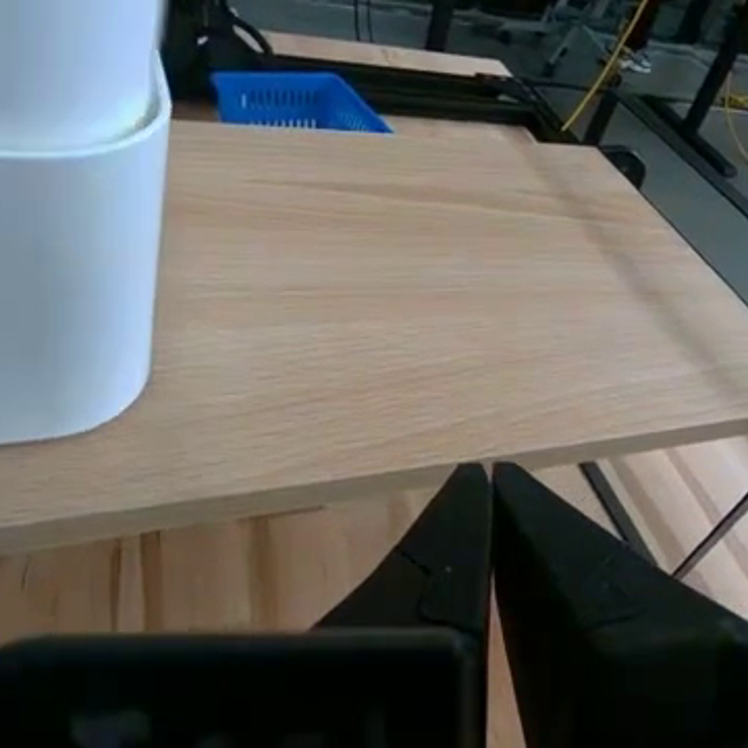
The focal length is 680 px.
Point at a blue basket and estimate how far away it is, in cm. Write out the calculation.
Position in the image: (281, 100)
Opposite edges: (218, 95), (365, 103)
Span in pixels = √((365 - 218)² + (103 - 95)²) = 147 px
Real span ≈ 12.1 cm
Depth = focal length × real span / span in pixels = 680 × 12.1 / 147 = 56.0 cm
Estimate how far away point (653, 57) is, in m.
4.155
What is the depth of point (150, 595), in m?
0.294
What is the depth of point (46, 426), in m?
0.166
